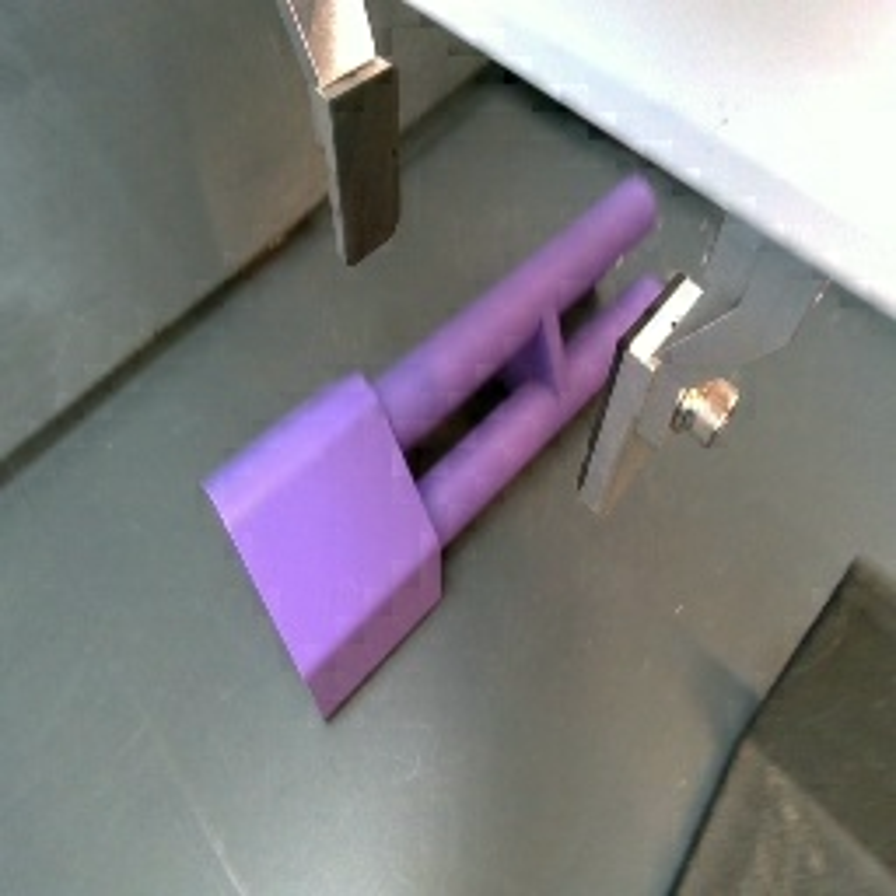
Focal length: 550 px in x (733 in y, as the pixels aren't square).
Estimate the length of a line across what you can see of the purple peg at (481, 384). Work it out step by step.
Actual span ≈ 14.6 cm
Edges: (266, 600), (652, 214)
Apparent span = sqrt((652 - 266)^2 + (600 - 214)^2) = 546 px
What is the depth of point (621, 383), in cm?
11.4
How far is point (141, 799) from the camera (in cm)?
13.9
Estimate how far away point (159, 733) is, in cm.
14.6
